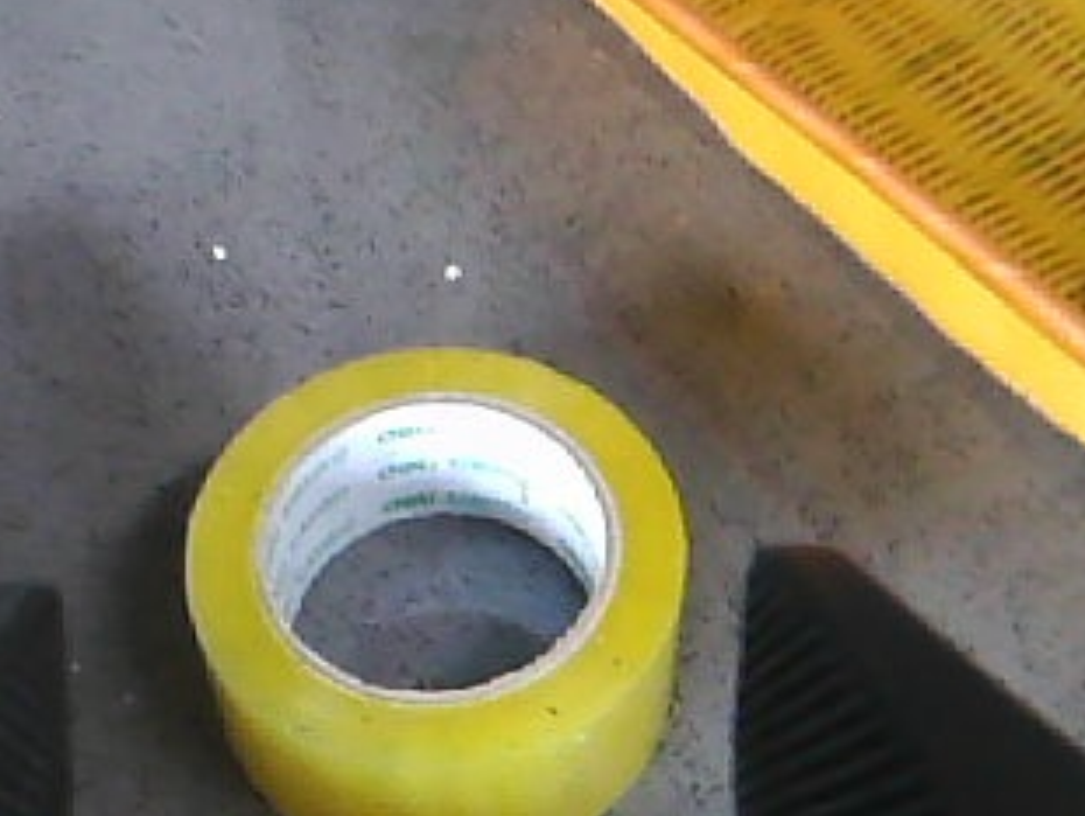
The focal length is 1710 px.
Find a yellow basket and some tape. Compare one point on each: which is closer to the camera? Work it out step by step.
Yellow basket: at (1023, 113), depth ≈ 50.7 cm
Tape: at (432, 779), depth ≈ 35.3 cm
Depths: 35.3 < 50.7
Closer to the camera: tape
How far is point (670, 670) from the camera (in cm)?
38.2
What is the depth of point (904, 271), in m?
0.442
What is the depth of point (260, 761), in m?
0.381
